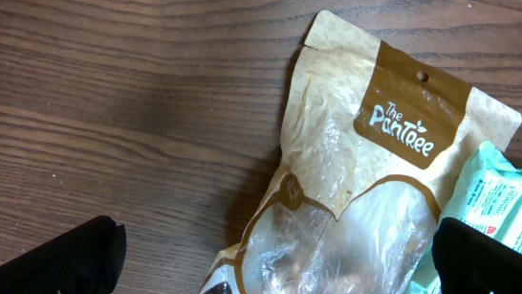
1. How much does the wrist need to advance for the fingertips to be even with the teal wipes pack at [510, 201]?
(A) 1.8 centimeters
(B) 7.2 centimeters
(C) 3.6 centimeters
(B)
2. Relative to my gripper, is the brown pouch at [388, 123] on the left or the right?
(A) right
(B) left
(A)
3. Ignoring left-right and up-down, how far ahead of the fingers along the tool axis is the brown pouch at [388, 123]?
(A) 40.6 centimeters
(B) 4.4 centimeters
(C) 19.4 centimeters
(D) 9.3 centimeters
(D)
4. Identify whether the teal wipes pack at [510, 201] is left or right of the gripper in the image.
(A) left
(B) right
(B)
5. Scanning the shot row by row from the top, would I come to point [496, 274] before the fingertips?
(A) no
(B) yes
(A)
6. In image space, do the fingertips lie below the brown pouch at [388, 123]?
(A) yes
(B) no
(A)
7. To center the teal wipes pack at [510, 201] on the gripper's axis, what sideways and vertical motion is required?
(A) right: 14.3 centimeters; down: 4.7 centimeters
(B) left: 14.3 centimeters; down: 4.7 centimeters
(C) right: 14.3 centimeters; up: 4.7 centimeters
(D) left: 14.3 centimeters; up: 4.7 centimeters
(A)
